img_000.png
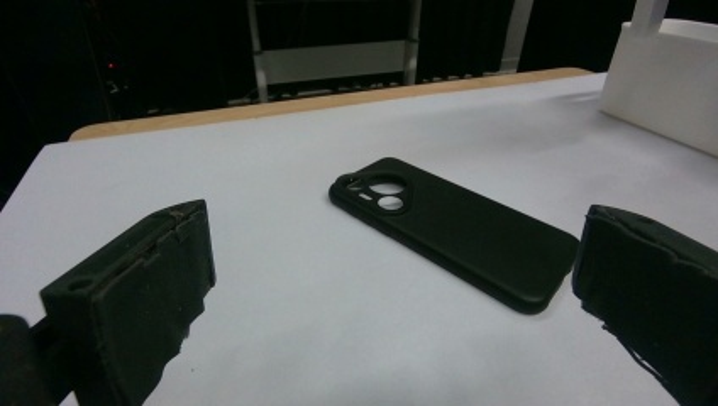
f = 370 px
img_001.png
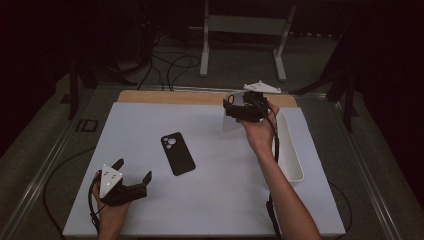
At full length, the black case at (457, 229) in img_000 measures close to 16 cm.
